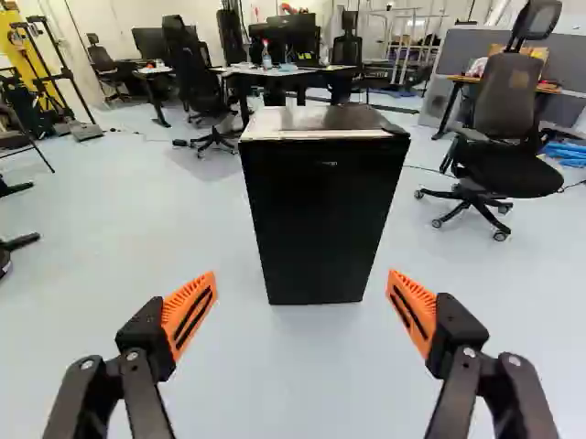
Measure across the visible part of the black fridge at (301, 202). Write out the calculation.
True size ≈ 46.4 cm
Edges: (248, 202), (391, 202)
Size in the image = 391 - 248 = 143 px
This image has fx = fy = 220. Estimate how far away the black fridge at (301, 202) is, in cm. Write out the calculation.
Depth = focal length * true size / size in the image = 220 * 46.4 / 143 = 71.4 cm
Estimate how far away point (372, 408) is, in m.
0.78
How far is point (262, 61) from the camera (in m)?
2.37
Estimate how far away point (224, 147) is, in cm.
285.4
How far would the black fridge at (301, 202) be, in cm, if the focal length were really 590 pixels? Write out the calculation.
Depth = focal length * true size / size in the image = 590 * 46.4 / 143 = 191.4 cm
